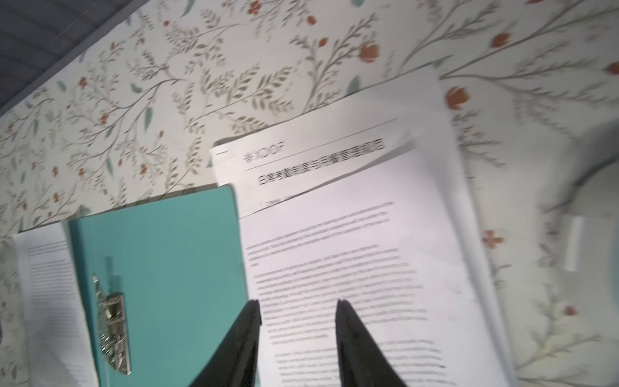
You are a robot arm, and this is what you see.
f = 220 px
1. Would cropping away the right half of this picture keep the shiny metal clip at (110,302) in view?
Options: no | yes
yes
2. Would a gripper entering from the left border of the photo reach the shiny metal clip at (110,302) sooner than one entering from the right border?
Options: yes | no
yes
